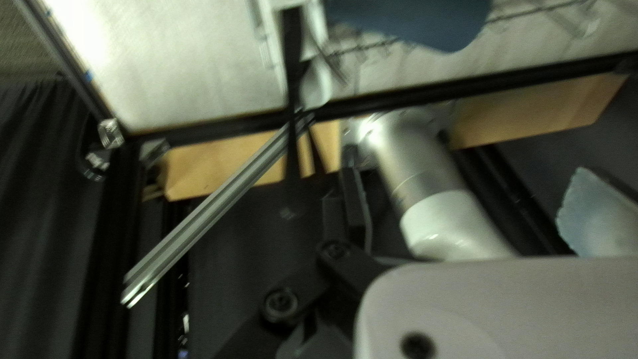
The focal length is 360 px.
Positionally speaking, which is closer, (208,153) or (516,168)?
(208,153)

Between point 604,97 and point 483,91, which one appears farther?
point 604,97

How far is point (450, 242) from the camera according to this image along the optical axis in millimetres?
410

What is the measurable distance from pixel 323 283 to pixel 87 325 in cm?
31.6

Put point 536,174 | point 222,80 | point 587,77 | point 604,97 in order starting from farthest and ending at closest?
point 536,174, point 604,97, point 587,77, point 222,80

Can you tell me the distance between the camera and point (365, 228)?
0.11 metres

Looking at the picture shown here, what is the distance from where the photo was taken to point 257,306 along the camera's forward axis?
2.548 feet

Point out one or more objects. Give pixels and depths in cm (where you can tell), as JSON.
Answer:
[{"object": "white utensil holder", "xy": [270, 39]}, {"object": "dark blue cup", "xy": [419, 20], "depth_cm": 31.9}, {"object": "blurred handles", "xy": [291, 113]}, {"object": "metal bar", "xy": [212, 206], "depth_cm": 39.6}]

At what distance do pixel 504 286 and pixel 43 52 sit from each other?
5.170 ft

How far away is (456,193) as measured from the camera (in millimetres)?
448

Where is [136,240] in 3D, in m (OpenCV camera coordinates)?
(-0.193, 0.068, 0.387)

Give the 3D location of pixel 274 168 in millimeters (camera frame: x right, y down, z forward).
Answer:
(-66, -15, 583)

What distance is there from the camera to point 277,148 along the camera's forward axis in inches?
17.64

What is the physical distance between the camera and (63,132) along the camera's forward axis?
3.497ft

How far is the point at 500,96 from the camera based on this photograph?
0.55 meters

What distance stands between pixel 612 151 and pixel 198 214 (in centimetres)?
73.4

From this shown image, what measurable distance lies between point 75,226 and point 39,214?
0.348 ft

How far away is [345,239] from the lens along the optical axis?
0.11 m
